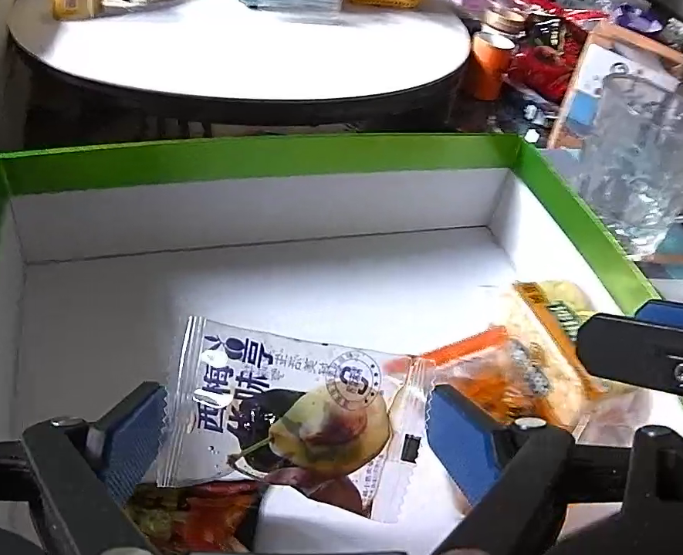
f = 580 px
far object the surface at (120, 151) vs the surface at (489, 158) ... the surface at (489, 158)
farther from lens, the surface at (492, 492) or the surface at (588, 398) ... the surface at (588, 398)
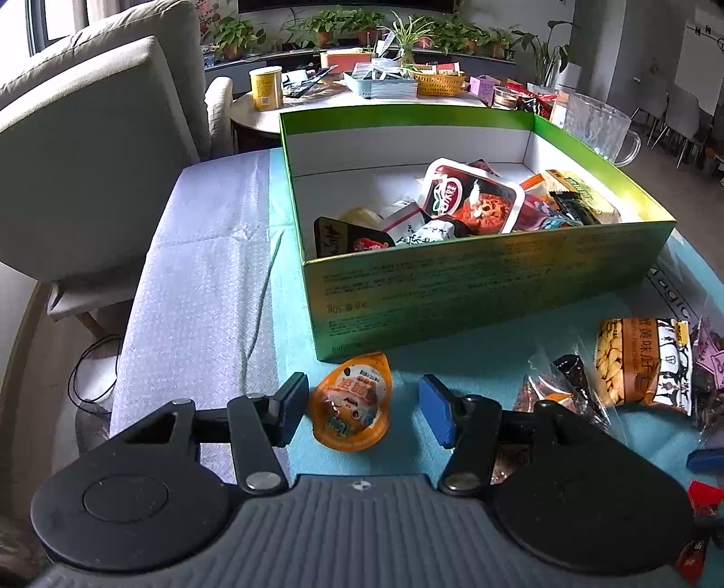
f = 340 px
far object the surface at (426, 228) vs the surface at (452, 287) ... the surface at (426, 228)
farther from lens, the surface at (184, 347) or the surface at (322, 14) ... the surface at (322, 14)
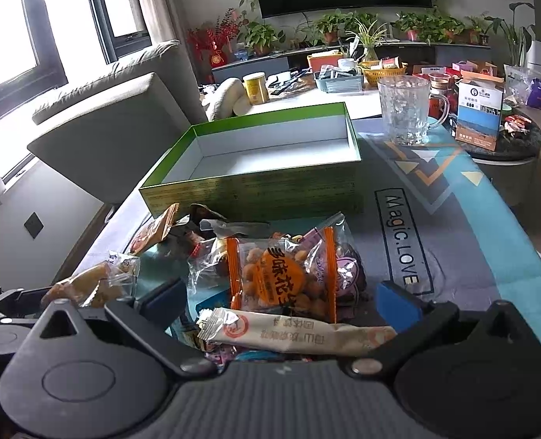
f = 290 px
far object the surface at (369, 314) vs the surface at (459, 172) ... the surface at (459, 172)
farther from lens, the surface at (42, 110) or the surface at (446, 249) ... the surface at (42, 110)
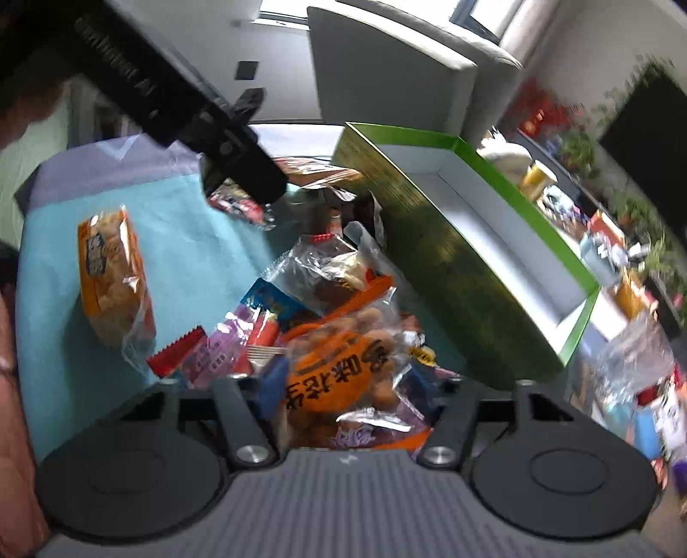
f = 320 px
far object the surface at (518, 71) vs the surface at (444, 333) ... the surface at (518, 71)
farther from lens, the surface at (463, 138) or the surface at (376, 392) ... the surface at (463, 138)
